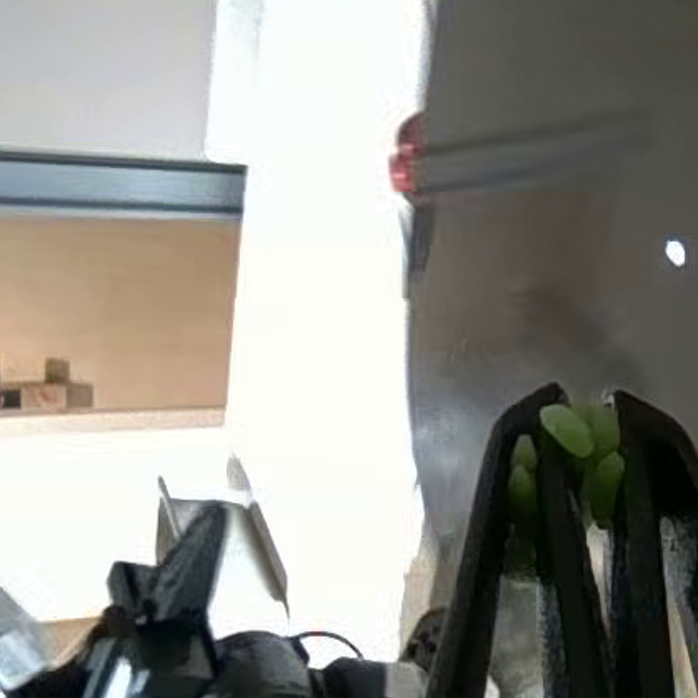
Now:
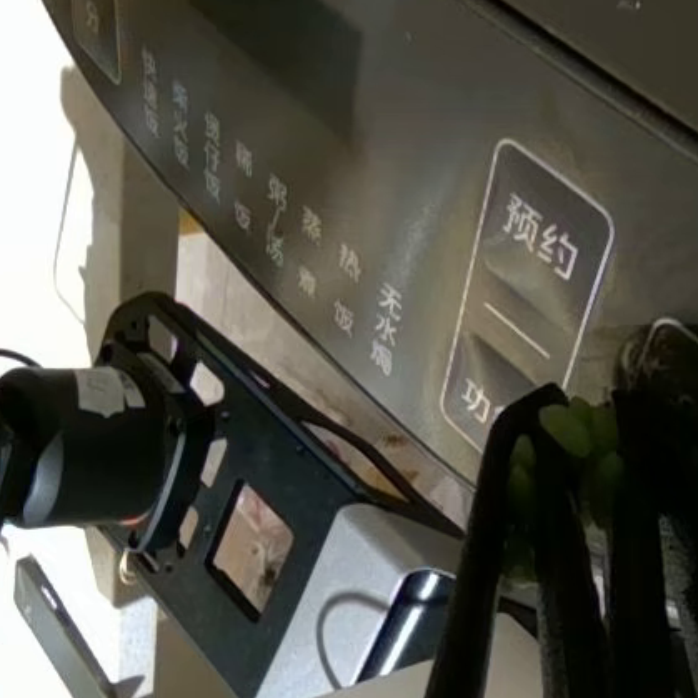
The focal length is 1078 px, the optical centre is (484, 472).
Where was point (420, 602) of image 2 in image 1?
out of view
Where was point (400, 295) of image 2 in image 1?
out of view
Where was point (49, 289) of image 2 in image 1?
[375, 582]
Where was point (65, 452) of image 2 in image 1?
out of view
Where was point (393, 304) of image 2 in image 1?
out of view
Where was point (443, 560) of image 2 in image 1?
out of view
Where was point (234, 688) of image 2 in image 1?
out of view
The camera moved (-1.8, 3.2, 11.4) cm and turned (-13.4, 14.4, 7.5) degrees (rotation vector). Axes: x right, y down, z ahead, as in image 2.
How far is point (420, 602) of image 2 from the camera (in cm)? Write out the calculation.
Same point in image 1: out of view, so can't triangulate
Depth ≈ 44.0 cm
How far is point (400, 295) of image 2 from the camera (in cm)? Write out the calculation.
Same point in image 1: out of view, so can't triangulate
Depth ≈ 15.7 cm
